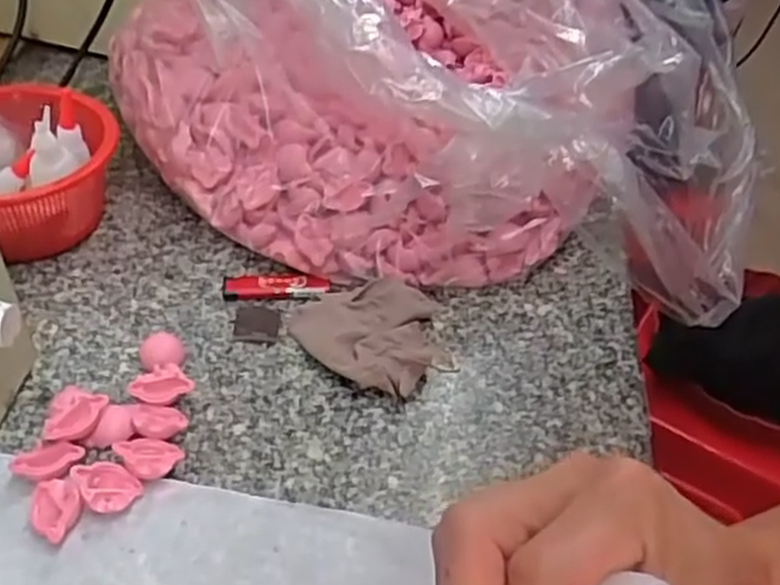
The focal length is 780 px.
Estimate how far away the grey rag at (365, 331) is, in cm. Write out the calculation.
Edge pixels: (293, 337), (431, 338)
True size ~ 9.3 cm
Size in the image = sqrt((431 - 293)**2 + (338 - 337)**2) = 138 px
Depth = focal length * true size / size in the image = 780 * 9.3 / 138 = 52.6 cm
